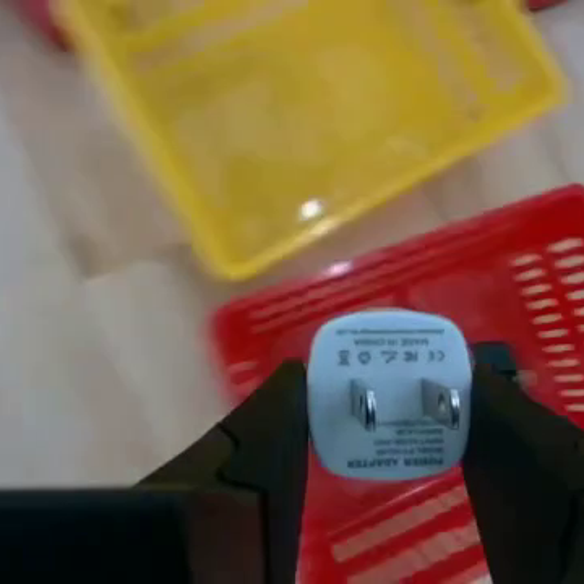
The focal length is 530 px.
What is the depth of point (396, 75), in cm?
25.0
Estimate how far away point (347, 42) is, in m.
0.248
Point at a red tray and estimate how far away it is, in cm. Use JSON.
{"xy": [578, 325], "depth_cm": 21.9}
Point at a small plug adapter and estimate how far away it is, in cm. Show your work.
Location: (386, 395)
Edges: (390, 309), (390, 480)
Size in pixels = 480 - 309 = 171 px
Real size ~ 3.0 cm
Depth = focal length * real size / size in pixels = 530 * 3.0 / 171 = 9.3 cm
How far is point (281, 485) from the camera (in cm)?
7.1
